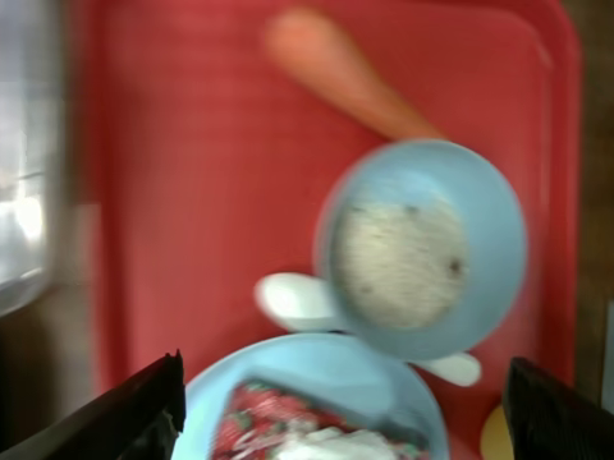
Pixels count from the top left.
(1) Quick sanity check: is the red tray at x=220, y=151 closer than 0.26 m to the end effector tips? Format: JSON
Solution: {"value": true}
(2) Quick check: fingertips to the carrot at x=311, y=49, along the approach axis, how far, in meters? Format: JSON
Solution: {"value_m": 0.160}
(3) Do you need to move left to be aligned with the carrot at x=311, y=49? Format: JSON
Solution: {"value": true}
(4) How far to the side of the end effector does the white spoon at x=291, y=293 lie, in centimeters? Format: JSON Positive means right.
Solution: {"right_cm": -3.3}
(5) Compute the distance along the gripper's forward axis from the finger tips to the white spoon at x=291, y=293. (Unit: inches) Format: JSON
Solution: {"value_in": 5.2}
